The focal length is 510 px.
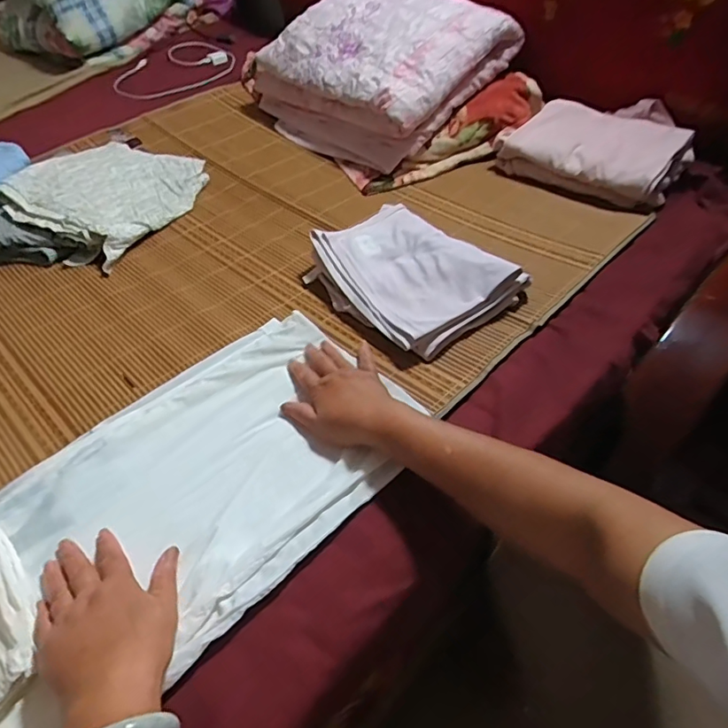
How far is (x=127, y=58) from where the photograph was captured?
4.254 ft

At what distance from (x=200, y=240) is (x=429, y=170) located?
1.452 feet

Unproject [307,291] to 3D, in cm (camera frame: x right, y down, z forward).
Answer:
(-8.2, -10.5, 74.8)

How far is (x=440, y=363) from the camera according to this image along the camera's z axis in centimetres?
63.1

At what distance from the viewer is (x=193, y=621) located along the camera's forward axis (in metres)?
0.421

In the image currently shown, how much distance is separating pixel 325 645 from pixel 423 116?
33.21 inches

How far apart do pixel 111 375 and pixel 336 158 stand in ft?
2.039

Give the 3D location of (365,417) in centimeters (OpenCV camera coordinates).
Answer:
(0.1, 5.4, 52.0)

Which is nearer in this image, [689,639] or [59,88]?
[689,639]

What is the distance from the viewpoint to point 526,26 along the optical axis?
990 mm

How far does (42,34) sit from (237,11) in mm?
558

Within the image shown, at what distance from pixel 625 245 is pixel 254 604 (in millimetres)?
686

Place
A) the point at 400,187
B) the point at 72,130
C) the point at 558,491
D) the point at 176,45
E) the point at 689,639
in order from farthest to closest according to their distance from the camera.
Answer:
1. the point at 176,45
2. the point at 72,130
3. the point at 400,187
4. the point at 558,491
5. the point at 689,639

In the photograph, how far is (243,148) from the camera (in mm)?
1042

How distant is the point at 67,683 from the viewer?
0.354m

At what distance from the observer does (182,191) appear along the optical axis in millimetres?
922

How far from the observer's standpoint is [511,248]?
806 millimetres

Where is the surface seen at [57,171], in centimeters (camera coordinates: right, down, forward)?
(-50.9, -32.0, 85.0)

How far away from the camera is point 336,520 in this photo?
484mm

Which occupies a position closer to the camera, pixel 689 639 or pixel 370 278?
pixel 689 639

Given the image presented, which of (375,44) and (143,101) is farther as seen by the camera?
(143,101)

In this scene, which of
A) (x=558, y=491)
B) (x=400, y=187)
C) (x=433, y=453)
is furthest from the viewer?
(x=400, y=187)

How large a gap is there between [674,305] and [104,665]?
2.471ft
